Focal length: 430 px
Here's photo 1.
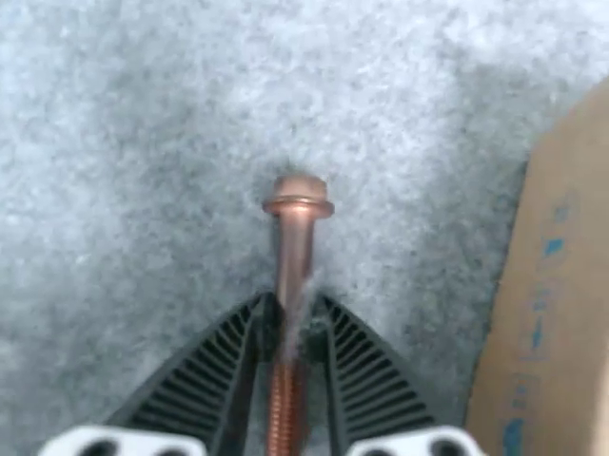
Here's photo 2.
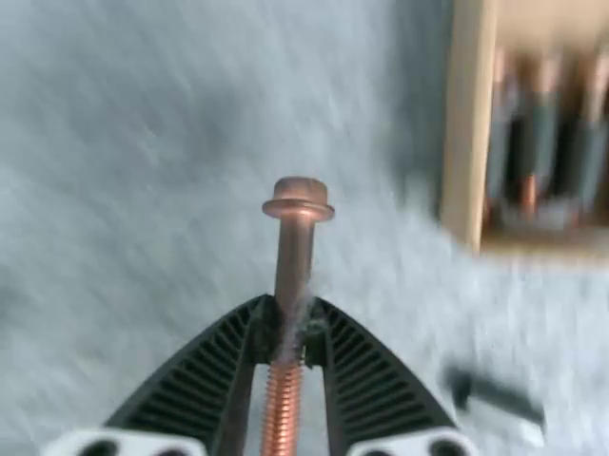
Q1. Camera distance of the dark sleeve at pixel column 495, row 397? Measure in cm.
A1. The dark sleeve at pixel column 495, row 397 has a depth from the camera of 18.5 centimetres.

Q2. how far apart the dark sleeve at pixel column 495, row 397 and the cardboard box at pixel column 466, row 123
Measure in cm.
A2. The Euclidean distance from the dark sleeve at pixel column 495, row 397 to the cardboard box at pixel column 466, row 123 measures 11.7 centimetres.

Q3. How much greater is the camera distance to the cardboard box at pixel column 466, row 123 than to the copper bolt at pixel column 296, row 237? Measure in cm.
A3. The cardboard box at pixel column 466, row 123 sits deeper in the scene than the copper bolt at pixel column 296, row 237, by 3.5 centimetres.

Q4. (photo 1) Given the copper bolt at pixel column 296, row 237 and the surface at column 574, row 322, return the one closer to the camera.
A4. Between the copper bolt at pixel column 296, row 237 and the surface at column 574, row 322, the one more in the foreground is the surface at column 574, row 322.

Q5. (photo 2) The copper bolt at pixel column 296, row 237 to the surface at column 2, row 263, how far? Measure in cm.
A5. The distance separating the copper bolt at pixel column 296, row 237 and the surface at column 2, row 263 is roughly 18.6 centimetres.

